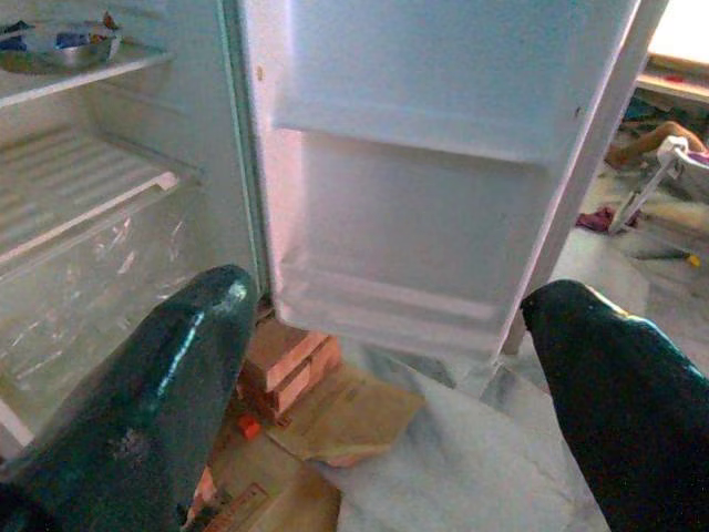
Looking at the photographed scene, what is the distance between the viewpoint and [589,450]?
0.258 ft

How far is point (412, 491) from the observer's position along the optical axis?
807 mm

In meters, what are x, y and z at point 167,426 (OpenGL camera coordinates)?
(-0.027, -0.023, -0.064)

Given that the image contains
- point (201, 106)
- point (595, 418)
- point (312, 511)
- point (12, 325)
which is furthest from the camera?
point (312, 511)

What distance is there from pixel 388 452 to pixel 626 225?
1141 mm

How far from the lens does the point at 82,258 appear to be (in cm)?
53.2

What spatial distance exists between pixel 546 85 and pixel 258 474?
0.755 m

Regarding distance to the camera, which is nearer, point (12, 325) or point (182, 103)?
point (12, 325)

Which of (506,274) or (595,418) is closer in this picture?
(595,418)

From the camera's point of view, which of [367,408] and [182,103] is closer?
[182,103]

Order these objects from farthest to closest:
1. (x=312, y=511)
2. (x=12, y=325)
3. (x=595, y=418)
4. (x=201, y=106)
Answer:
(x=312, y=511), (x=201, y=106), (x=12, y=325), (x=595, y=418)

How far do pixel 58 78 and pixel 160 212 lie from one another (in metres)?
0.196

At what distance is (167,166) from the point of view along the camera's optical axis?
0.635 meters

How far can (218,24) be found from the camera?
469mm

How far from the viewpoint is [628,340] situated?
2.83 inches

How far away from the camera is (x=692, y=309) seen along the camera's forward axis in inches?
47.31

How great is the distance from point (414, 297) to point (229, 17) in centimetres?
40.1

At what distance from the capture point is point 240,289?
3.62 inches

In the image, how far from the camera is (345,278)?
65.8 cm

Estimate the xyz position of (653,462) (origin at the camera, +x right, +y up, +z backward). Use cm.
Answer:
(4.3, -2.9, -6.4)

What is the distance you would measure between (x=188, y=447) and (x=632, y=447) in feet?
0.224

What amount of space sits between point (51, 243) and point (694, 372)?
63.5cm

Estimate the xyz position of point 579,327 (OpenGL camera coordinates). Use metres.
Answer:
(0.041, -0.012, -0.082)
